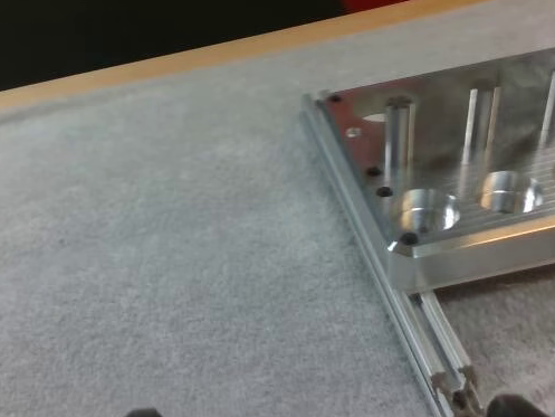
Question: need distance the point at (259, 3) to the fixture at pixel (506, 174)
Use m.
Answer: 0.579 metres

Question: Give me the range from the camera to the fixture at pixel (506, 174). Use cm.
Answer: 42.6 centimetres

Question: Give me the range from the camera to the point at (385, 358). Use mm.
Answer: 396 millimetres

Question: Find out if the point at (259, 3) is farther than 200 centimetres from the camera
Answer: no

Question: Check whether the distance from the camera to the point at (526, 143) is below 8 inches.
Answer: no

